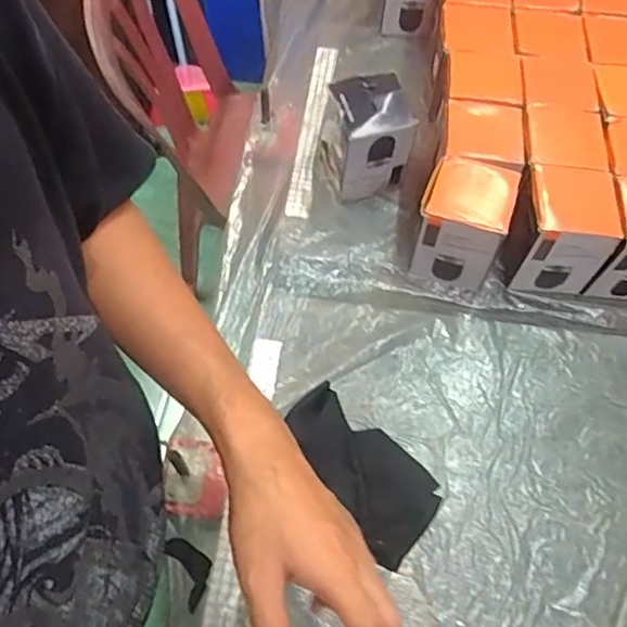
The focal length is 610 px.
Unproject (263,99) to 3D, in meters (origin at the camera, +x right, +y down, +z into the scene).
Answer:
(-0.073, -0.310, 0.889)

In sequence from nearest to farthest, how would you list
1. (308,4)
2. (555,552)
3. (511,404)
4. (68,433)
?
(68,433)
(555,552)
(511,404)
(308,4)

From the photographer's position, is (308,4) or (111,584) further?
(308,4)

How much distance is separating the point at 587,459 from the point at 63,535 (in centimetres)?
55.8

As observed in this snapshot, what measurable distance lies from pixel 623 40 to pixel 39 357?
0.84 meters

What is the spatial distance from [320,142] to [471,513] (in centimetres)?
51.3

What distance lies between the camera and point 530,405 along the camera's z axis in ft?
2.27

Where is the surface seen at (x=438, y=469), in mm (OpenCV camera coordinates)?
(133, 166, 652)

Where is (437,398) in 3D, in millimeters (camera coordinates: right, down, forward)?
(140, 96, 693)

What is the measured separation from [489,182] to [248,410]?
44.3 cm

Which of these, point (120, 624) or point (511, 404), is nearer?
point (120, 624)

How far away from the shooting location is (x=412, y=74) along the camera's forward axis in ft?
3.07

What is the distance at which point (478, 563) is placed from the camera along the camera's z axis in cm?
61.1

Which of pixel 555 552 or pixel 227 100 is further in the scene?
pixel 227 100

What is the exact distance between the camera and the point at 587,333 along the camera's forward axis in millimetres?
741

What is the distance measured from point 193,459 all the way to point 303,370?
0.500 feet

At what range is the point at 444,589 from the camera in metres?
0.60

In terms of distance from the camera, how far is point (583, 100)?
737 millimetres

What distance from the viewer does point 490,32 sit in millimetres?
820

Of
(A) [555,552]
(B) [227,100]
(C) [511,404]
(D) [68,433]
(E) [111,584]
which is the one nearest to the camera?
(D) [68,433]

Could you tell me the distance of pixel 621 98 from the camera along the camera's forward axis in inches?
31.26

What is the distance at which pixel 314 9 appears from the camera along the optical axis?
1.07 metres

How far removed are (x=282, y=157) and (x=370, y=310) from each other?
0.28m
